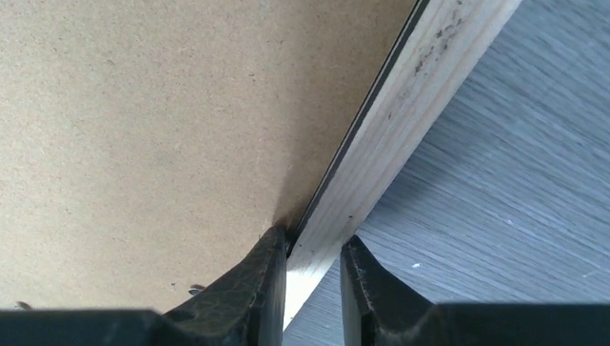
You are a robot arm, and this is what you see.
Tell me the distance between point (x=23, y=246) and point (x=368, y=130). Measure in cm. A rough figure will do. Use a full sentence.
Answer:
The straight-line distance between point (x=23, y=246) and point (x=368, y=130) is 18 centimetres.
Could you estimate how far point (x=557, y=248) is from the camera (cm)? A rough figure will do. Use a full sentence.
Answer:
The distance between the camera and point (x=557, y=248) comes out to 14 centimetres.
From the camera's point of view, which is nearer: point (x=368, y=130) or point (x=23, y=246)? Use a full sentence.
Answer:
Between point (x=368, y=130) and point (x=23, y=246), the one more in the foreground is point (x=368, y=130).
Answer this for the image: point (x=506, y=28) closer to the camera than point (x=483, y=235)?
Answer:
yes
